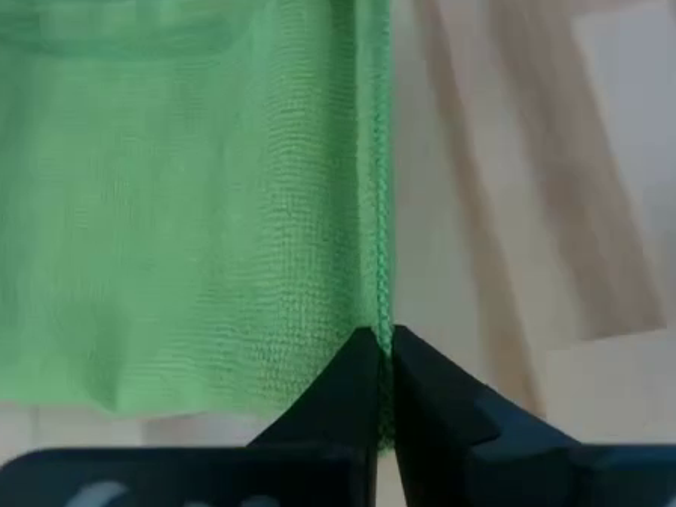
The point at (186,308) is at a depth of 6.0 inches.
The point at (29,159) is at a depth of 6.8 inches.
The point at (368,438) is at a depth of 2.5 inches.
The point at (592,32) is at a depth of 6.5 inches.
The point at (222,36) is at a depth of 6.5 inches.
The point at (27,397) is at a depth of 6.4 inches.
